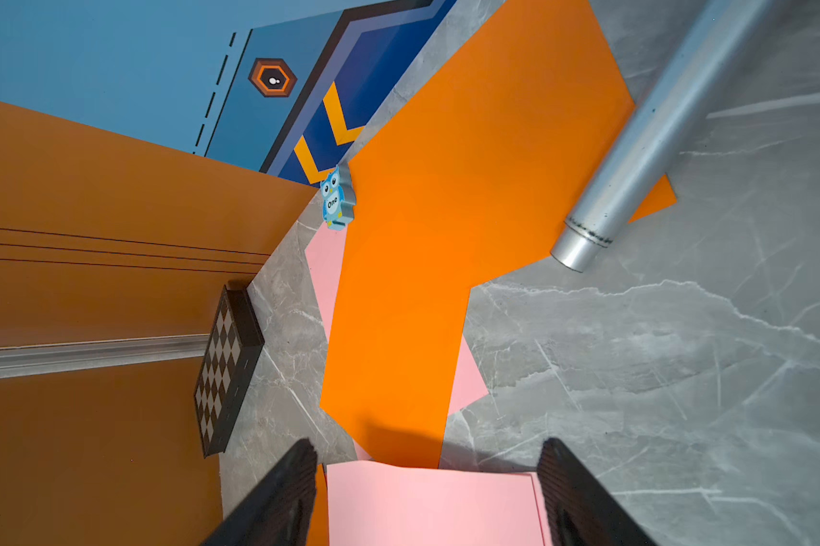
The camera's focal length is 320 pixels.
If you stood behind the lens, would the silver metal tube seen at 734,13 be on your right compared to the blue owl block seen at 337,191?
yes
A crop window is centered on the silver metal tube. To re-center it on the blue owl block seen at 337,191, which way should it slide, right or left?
left
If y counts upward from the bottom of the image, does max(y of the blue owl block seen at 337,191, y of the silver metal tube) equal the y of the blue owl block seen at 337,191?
no
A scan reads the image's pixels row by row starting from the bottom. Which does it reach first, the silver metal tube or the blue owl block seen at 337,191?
the blue owl block
